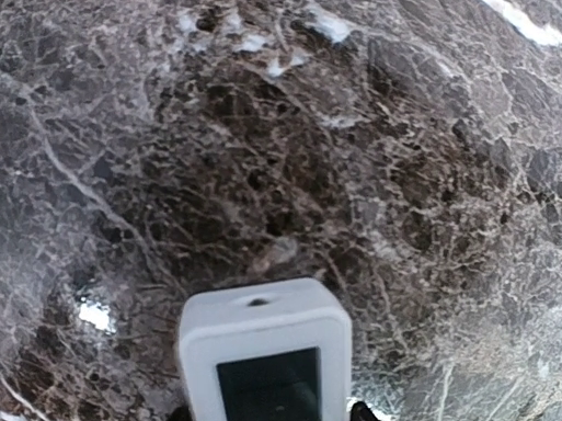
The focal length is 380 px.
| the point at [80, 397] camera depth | 3.3 inches |
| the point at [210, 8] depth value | 2.9 inches |
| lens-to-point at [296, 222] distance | 3.4 inches |
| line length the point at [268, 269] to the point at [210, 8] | 2.4 inches |
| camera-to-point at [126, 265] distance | 3.2 inches |
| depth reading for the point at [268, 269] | 3.4 inches |
